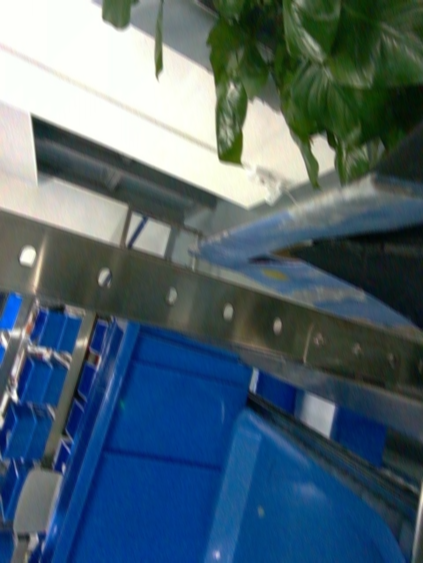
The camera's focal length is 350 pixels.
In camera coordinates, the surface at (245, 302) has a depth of 29 centimetres.
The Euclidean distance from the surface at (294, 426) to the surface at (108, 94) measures 140 centimetres.
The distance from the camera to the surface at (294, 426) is 37 centimetres.
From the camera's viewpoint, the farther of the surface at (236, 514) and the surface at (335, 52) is the surface at (335, 52).
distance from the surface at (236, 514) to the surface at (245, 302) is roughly 27 centimetres
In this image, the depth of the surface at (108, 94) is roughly 136 centimetres.
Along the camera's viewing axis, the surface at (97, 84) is 131 centimetres out.
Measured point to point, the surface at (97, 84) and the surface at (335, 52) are 99 centimetres apart.
